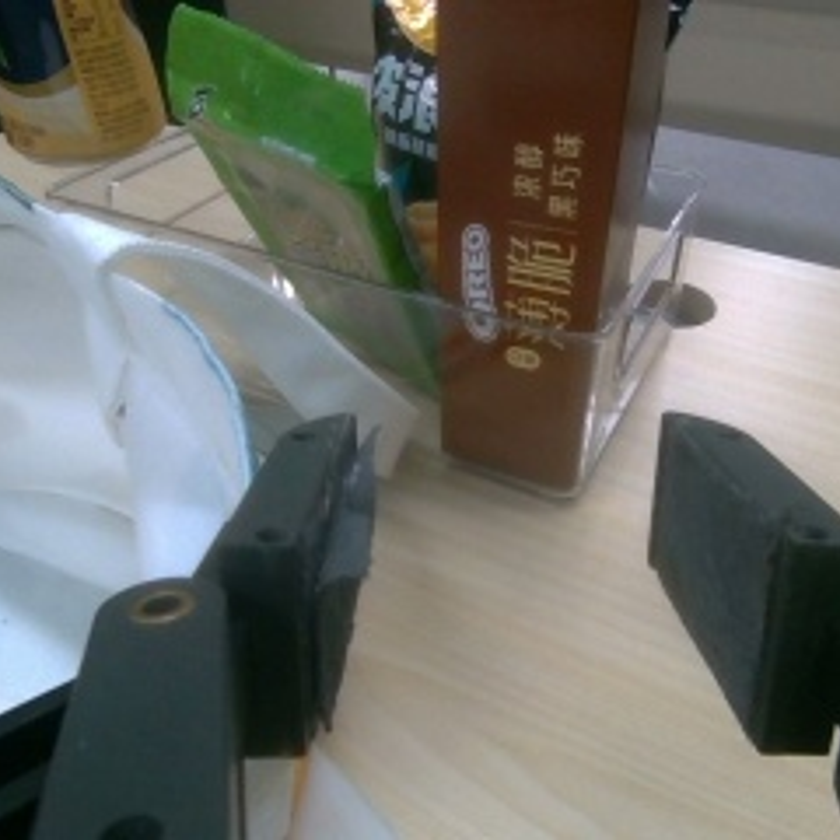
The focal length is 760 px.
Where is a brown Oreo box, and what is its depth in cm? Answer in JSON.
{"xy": [547, 61], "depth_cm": 19.6}
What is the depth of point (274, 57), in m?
0.24
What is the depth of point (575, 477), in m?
0.28
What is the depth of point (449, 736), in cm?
22.2
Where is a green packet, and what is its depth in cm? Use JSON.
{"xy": [274, 117], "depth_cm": 24.2}
